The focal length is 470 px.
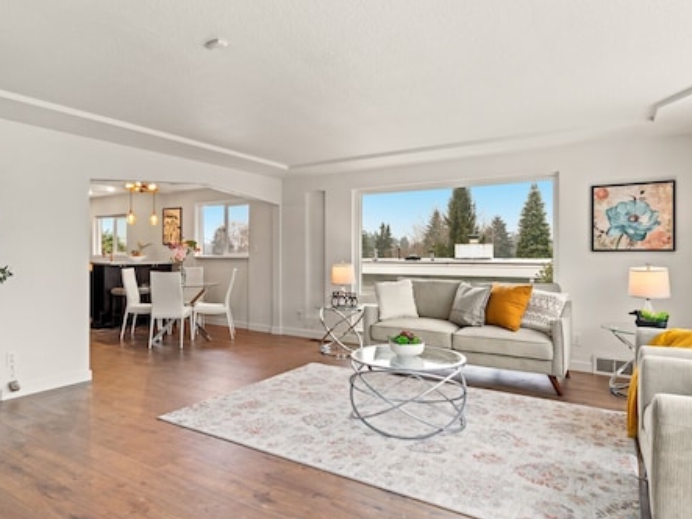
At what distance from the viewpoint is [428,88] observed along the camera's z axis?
339cm

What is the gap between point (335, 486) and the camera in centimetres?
242

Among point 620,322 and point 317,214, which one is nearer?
point 620,322

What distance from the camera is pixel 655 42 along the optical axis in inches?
107

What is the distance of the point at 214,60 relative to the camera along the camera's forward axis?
9.01 feet

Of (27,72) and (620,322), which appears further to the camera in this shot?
(620,322)

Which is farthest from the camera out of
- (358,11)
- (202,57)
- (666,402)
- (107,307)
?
(107,307)

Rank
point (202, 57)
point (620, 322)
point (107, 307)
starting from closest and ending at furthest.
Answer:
point (202, 57), point (620, 322), point (107, 307)

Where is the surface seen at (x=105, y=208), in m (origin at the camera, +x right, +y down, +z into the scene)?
(-4.74, -1.00, 8.85)

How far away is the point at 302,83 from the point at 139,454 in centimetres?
259

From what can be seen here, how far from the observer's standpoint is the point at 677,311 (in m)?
4.74

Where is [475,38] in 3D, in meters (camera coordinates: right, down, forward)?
(0.69, -1.20, 2.60)

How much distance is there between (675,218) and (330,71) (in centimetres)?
374

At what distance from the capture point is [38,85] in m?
2.99

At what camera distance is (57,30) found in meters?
2.29

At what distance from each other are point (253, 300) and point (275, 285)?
58 cm

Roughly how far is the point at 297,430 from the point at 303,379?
4.21 ft

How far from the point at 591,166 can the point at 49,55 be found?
4.88 metres

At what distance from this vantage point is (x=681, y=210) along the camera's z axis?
469cm

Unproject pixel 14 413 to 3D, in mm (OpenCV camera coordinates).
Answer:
(-2479, 1151, 3314)

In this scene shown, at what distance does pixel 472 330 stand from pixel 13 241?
4.10m

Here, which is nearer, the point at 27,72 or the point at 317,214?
the point at 27,72

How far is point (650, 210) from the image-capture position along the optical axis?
4.80 m
